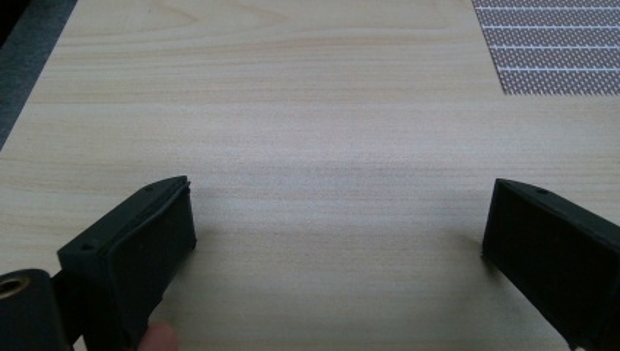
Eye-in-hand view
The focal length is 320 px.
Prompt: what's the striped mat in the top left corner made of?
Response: The striped mat is in the top right corner, not the top left, and it looks woven, though I can't tell the material.

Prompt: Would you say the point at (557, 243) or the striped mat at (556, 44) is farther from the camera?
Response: The striped mat at (556, 44)

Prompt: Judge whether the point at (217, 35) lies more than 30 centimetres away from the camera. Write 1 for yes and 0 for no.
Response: 0

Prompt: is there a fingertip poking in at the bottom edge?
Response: Yes, near the left jaw

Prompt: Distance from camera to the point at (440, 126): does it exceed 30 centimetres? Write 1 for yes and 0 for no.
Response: 0

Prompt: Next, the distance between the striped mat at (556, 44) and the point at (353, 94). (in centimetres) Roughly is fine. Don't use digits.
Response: Nine centimetres

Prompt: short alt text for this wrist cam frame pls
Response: Open gripper over a bare wood-grain surface

